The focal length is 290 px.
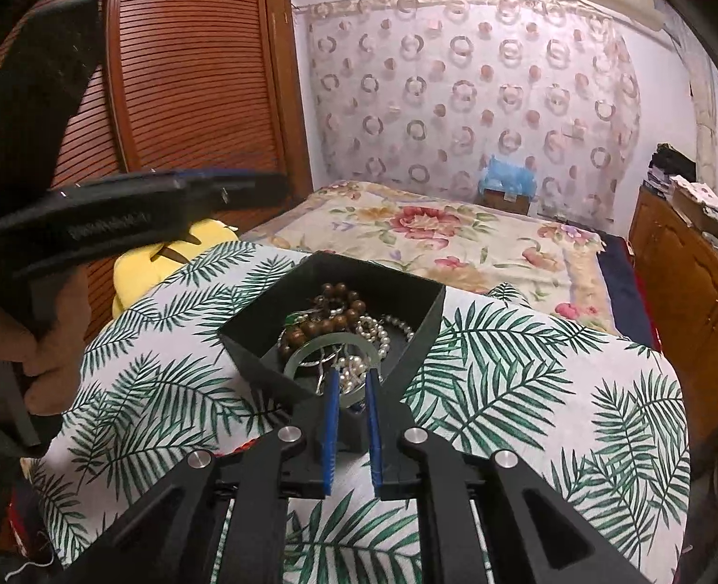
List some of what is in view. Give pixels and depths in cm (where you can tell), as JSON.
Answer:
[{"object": "palm-leaf cloth", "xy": [520, 380], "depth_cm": 20.2}, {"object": "black open box", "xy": [420, 340], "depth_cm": 19.5}, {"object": "pale green bangle", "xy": [306, 359]}, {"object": "pearl string", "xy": [377, 335]}, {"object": "wooden louvered door", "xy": [188, 81], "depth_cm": 67.0}]

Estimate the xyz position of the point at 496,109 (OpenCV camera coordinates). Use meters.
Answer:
(0.878, -1.170, 1.439)

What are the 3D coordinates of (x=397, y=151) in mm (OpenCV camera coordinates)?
(277, -1004, 1906)

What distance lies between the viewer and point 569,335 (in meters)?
0.229

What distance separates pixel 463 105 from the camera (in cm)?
152.0

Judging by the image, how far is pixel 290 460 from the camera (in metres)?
0.068

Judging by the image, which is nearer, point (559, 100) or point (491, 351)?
point (491, 351)

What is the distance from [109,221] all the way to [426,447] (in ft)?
0.347

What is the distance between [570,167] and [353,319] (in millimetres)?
1957

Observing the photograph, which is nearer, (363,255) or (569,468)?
(569,468)

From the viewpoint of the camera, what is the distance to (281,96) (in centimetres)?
107.0

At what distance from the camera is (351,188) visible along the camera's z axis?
1.354 m

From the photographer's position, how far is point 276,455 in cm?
6.6

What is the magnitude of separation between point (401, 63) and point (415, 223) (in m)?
1.322

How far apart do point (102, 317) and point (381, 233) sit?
1013 millimetres

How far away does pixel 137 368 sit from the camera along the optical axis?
0.240 m

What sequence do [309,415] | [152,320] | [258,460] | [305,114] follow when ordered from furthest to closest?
[305,114]
[152,320]
[309,415]
[258,460]

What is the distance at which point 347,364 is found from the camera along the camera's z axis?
21.6 centimetres
